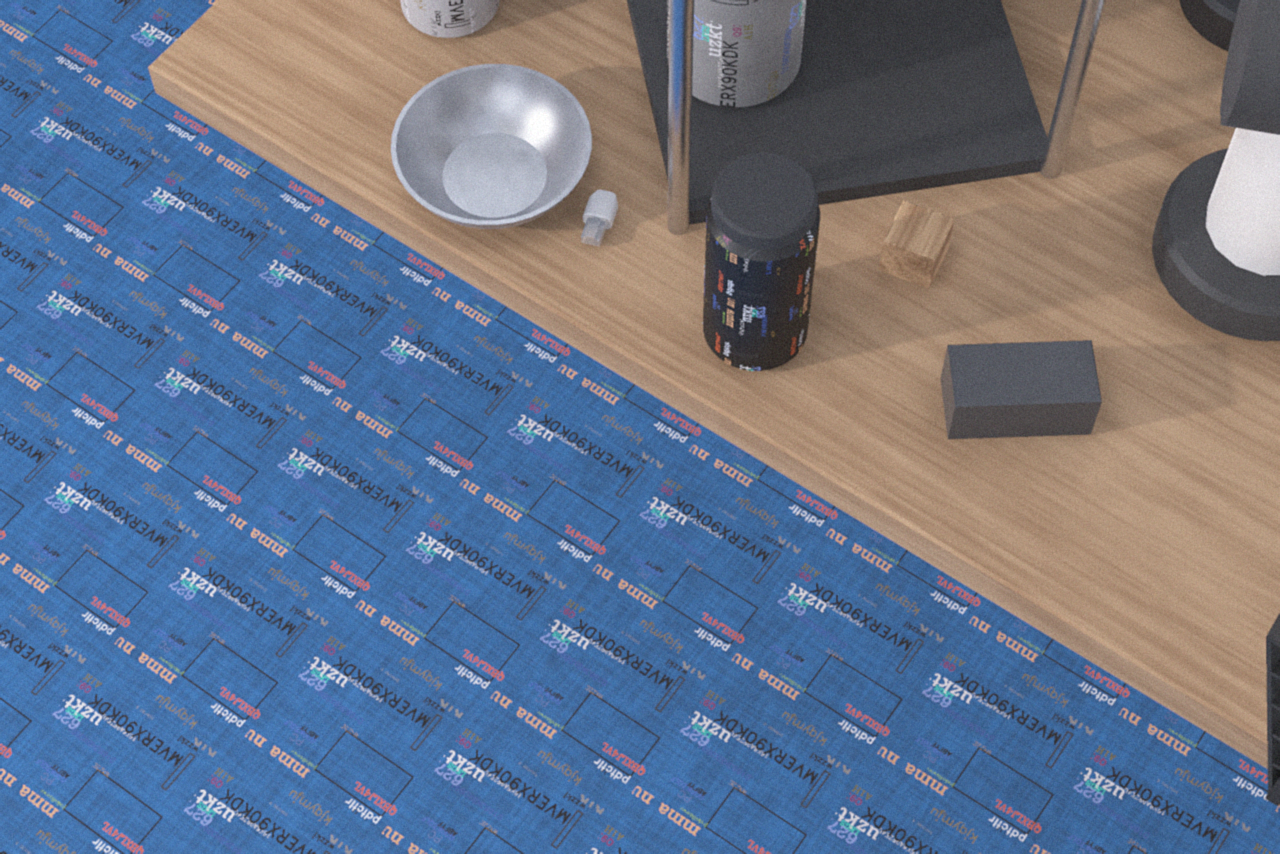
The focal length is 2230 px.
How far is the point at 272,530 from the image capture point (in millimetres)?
2213

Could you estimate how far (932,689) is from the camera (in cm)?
212.4

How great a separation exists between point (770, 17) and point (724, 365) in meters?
0.208

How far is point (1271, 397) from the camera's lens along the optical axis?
130.4 centimetres

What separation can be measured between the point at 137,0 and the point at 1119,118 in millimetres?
1473

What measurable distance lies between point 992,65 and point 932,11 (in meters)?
0.056

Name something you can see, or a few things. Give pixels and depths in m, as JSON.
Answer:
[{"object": "bowl", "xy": [491, 145], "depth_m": 1.394}, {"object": "jar", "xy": [760, 260], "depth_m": 1.209}]

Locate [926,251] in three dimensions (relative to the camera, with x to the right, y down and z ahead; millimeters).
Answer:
(169, -104, 1318)

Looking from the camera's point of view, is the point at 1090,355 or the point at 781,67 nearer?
the point at 1090,355

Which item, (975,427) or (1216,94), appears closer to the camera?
(975,427)

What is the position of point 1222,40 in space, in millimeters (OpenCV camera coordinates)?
(371, -246, 1423)

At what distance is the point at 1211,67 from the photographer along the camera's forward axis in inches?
56.18

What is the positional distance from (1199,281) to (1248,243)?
36 mm

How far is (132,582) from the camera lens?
2.185 meters

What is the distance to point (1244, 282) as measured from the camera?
130.3 centimetres

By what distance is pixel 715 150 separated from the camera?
137.9 centimetres

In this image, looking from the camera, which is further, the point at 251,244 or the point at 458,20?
the point at 251,244

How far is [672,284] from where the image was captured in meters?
1.346
